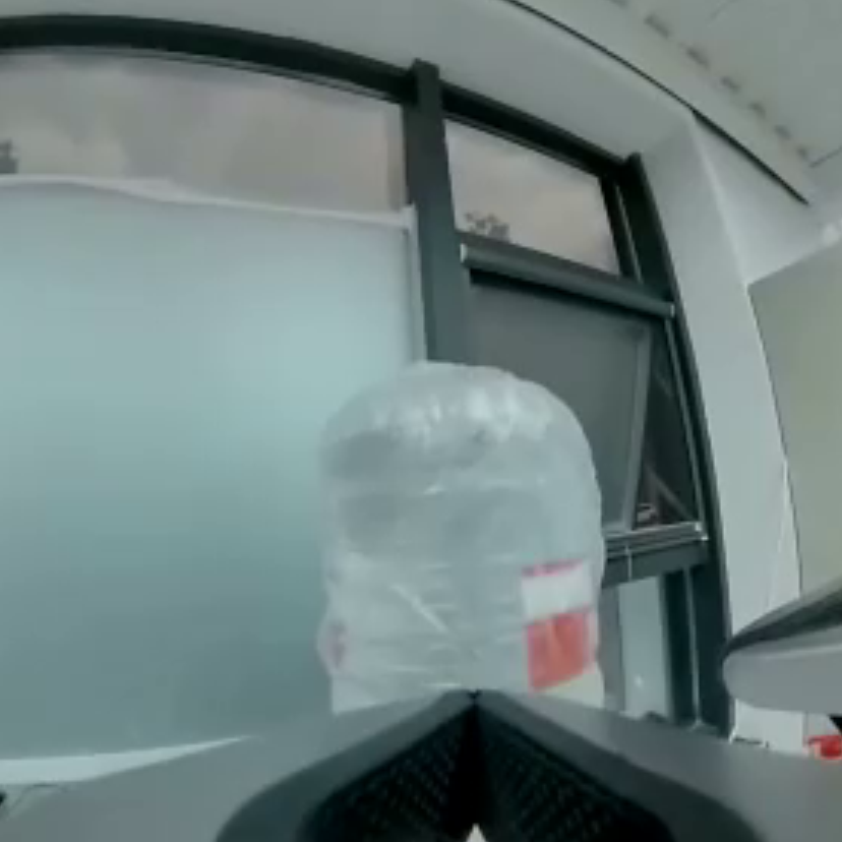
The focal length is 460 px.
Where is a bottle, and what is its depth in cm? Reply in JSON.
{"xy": [462, 492], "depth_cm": 34.4}
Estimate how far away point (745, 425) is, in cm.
129.7
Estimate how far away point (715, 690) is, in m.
1.35
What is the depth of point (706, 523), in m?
1.39
